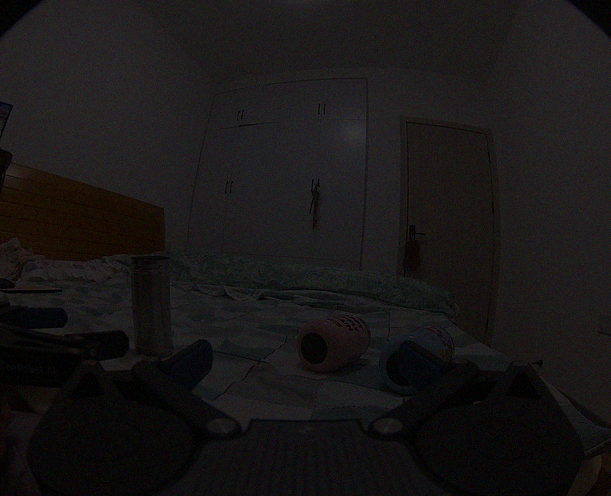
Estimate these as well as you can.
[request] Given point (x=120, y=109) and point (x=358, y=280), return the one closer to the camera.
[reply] The closer one is point (x=358, y=280).
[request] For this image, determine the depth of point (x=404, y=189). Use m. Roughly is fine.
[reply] Around 2.2 metres.
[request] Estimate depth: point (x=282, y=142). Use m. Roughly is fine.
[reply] The depth is 2.5 metres.
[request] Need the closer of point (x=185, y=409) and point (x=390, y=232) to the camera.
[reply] Point (x=185, y=409) is in front.
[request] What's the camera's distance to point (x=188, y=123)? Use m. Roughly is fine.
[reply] Approximately 2.4 metres.
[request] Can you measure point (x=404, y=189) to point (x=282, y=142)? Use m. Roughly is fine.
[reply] About 1.2 metres.
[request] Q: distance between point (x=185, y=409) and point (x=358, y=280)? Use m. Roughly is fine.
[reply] About 1.1 metres, straight-line.
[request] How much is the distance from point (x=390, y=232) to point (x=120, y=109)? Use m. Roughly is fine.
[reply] They're about 2.4 metres apart.
